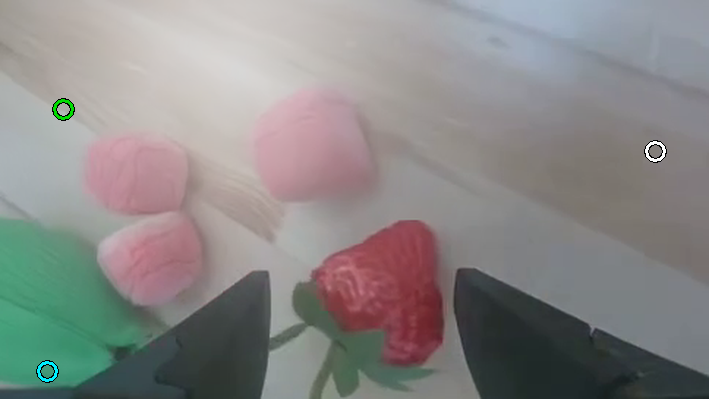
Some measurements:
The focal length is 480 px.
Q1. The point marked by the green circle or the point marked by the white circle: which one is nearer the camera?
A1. Looks like the point marked by the white circle.

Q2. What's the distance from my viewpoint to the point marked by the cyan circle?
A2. Its depth is about 12.7 centimeters.

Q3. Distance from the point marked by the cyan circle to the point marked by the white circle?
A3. Just about 16.4 centimeters.

